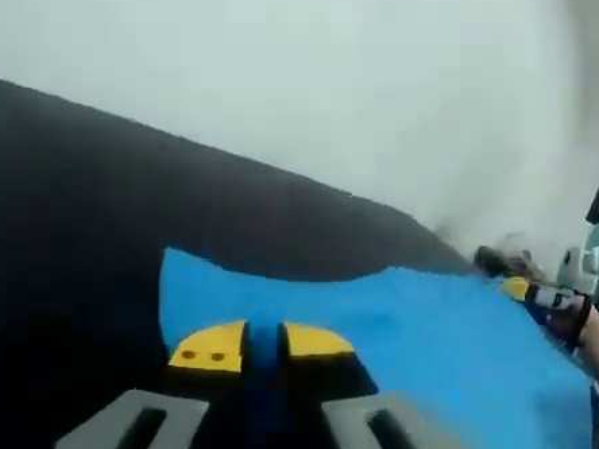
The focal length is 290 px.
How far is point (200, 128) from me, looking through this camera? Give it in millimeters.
about 400 millimeters
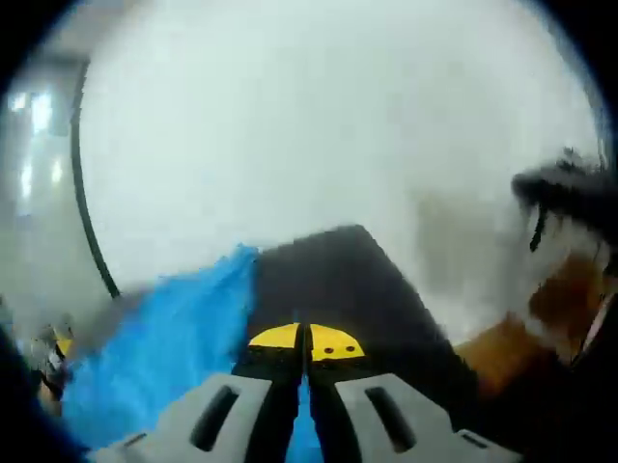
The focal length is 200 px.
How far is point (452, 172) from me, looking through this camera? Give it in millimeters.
about 507 millimeters
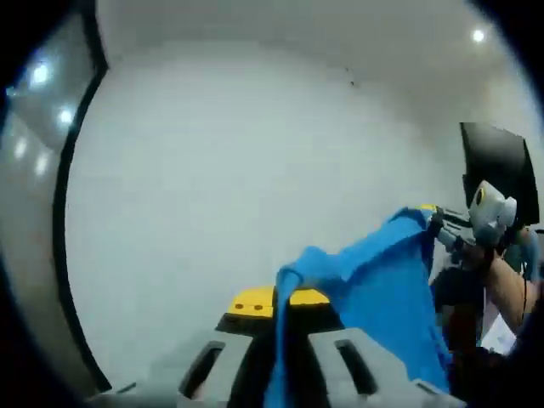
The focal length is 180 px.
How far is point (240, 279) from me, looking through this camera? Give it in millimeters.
about 544 millimeters
